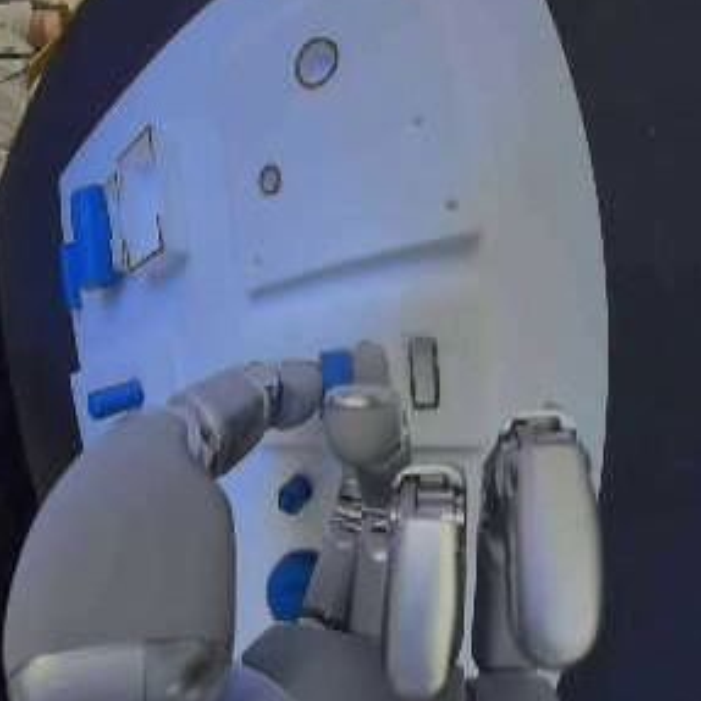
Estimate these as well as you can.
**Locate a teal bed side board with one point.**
no teal bed side board in view

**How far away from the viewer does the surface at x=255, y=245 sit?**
6.2 in

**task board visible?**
yes

